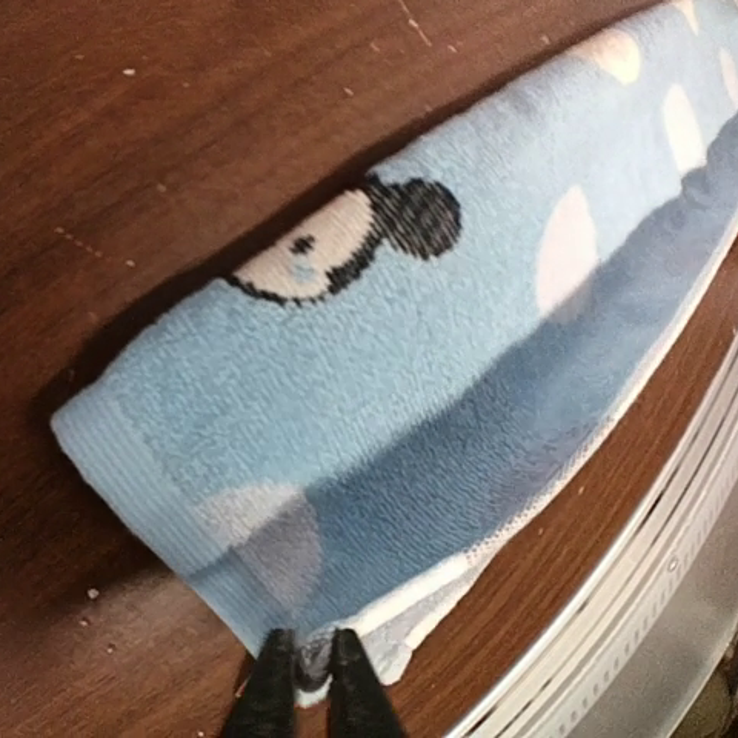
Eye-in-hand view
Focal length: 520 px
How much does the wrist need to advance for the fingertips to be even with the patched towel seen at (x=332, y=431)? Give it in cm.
approx. 3.9 cm

